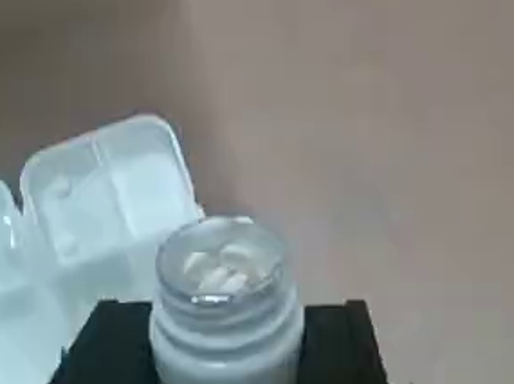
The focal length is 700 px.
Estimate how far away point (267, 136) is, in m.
0.345
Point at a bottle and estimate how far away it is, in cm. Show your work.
Position in the image: (228, 310)
Edge pixels: (154, 354), (296, 354)
Apparent size = 296 - 154 = 142 px
Actual size ~ 2.5 cm
Distance from the camera = focal length * actual size / apparent size = 700 * 2.5 / 142 = 12.3 cm
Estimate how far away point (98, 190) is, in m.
0.322
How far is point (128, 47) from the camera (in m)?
0.348
